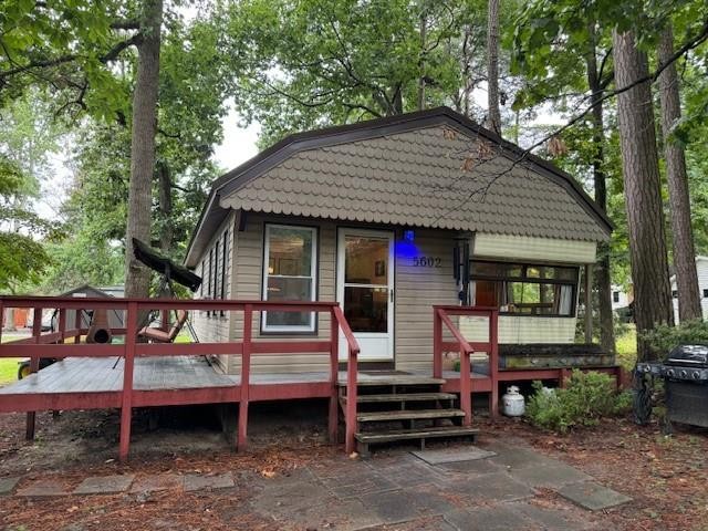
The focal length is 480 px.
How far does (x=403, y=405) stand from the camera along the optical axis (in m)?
5.51

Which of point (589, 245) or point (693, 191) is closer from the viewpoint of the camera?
point (589, 245)

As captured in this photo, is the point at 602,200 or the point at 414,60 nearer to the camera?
the point at 602,200

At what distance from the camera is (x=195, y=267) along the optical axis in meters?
16.3

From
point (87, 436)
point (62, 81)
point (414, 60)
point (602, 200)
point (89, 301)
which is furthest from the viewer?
point (414, 60)

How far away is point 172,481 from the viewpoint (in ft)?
13.6

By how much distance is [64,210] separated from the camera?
33.2 meters

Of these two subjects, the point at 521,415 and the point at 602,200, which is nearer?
the point at 521,415

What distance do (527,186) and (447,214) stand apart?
1762 millimetres

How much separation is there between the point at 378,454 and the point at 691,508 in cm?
263

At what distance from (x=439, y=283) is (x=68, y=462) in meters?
5.18

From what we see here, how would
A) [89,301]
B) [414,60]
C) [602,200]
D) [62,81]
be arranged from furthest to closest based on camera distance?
[414,60], [602,200], [62,81], [89,301]

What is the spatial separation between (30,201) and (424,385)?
4346 cm

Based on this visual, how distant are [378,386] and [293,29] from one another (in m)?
14.0

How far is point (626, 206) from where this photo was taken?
784 cm

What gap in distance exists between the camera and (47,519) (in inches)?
133

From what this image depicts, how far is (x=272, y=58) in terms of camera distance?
17172mm

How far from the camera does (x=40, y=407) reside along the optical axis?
455 centimetres

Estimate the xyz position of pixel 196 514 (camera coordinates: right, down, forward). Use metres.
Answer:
(-1.13, 1.79, 3.48)

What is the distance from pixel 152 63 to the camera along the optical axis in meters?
10.7

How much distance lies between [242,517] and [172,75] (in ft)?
46.4

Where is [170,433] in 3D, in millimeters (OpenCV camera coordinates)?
(-2114, 1935, 5598)

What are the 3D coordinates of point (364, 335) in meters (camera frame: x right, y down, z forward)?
(0.15, 1.01, 6.97)
